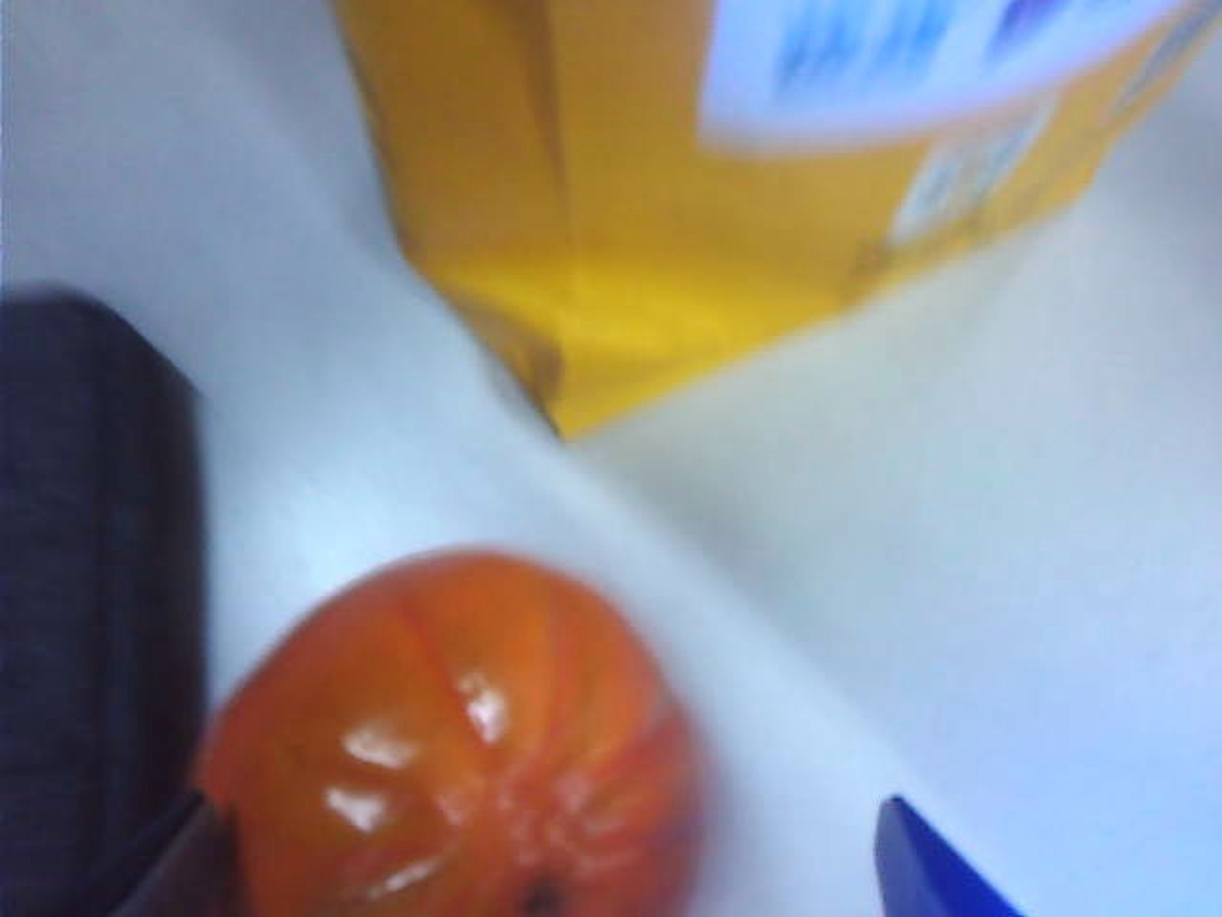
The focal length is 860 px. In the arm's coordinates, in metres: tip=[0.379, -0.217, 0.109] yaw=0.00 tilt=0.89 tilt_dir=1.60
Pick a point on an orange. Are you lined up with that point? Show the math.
Orange: at (449, 746)
Going straight down, the gripper lands at: (558, 808)
Error right in the picture ≈ -0.013 m
Error up in the picture ≈ 0.007 m
Picture right, in the arm's axes = (cos(yaw), sin(yaw)) = (cos(0.00), sin(0.00)) = (1.000, 0.000)
Picture up, in the arm's axes = (-sin(yaw), cos(yaw)) = (0.000, 1.000)
Move = error right × picture right + error up × picture up = -0.013 × (1.000, 0.000) + 0.007 × (0.000, 1.000) = (-0.013, 0.007) m
Goal = tip + move = (0.379, -0.217) + (-0.013, 0.007) = (0.366, -0.210) m
Length of the move = √((-0.013)² + 0.007²) = 0.015 m
Lined up (within 0.02 m)? 0.015 < 0.02, so yes
